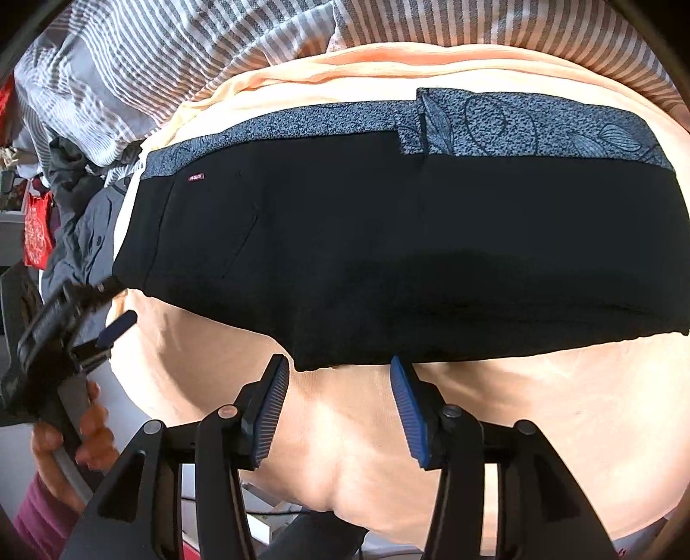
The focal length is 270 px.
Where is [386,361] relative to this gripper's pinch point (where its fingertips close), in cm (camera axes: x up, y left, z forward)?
(-1.0, -3.1, 4.6)

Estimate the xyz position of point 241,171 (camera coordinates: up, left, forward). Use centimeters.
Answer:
(11.0, 8.7, 20.6)

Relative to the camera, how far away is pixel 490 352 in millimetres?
151

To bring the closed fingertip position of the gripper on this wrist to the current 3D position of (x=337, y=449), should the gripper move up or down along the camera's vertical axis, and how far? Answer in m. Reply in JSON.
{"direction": "down", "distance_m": 0.094}

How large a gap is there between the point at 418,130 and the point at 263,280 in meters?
0.158

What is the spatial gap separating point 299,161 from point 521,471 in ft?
0.751

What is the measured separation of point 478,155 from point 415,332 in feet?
0.399

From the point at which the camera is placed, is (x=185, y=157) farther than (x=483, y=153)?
Yes

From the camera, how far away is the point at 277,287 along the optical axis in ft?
0.633

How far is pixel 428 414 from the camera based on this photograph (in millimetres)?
76

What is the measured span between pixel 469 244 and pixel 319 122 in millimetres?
153

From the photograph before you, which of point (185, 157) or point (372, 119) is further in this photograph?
point (185, 157)

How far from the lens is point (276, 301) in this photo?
19.4 centimetres

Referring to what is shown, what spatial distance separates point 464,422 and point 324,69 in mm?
293

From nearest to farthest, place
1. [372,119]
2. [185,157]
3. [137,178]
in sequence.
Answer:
1. [372,119]
2. [185,157]
3. [137,178]

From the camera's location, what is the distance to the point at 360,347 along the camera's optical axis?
177mm

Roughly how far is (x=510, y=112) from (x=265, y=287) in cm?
21.2

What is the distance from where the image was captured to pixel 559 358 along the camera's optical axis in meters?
0.135

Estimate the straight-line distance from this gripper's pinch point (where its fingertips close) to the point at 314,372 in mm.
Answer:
76

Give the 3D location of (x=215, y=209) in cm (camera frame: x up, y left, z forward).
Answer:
(7.7, 11.3, 21.2)

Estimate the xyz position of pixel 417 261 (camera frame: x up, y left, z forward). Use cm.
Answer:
(2.0, -4.9, 15.7)

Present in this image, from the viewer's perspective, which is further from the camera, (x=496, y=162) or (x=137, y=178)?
(x=137, y=178)

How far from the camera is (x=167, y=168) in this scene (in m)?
0.244

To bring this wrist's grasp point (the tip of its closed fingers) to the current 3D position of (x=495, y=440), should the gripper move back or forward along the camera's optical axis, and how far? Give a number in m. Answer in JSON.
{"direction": "back", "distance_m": 0.066}

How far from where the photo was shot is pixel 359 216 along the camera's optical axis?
172 mm

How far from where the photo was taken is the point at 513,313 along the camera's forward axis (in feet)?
0.469

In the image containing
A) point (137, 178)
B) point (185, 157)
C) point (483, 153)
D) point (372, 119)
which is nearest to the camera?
point (483, 153)
